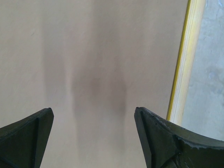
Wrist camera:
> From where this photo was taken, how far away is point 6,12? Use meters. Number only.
0.167
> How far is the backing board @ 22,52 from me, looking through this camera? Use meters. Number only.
0.177
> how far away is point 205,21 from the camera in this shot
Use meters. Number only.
0.180
